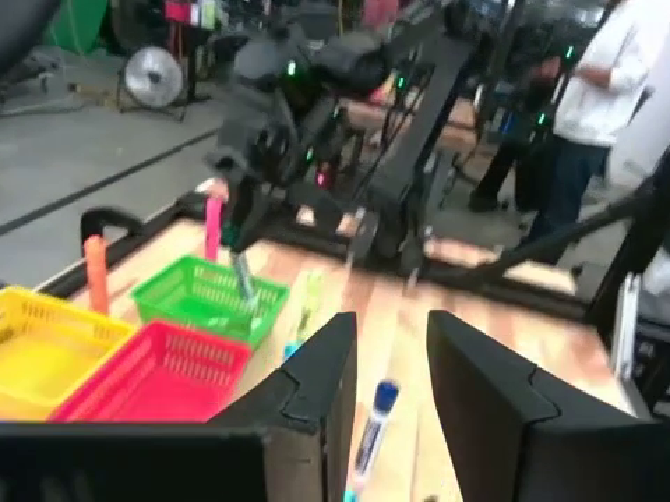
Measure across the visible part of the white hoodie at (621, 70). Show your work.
Real size: about 25.9 cm
Edge pixels: (586, 54), (645, 82)
Size in the image = sqrt((645 - 586)^2 + (82 - 54)^2) = 65 px
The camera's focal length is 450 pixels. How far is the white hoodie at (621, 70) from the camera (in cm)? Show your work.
Depth = focal length * real size / size in the image = 450 * 25.9 / 65 = 179.3 cm
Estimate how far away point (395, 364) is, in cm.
56.8
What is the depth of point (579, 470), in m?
0.048
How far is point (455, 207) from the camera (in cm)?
323.1
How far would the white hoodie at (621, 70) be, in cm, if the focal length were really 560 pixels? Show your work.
Depth = focal length * real size / size in the image = 560 * 25.9 / 65 = 223.1 cm
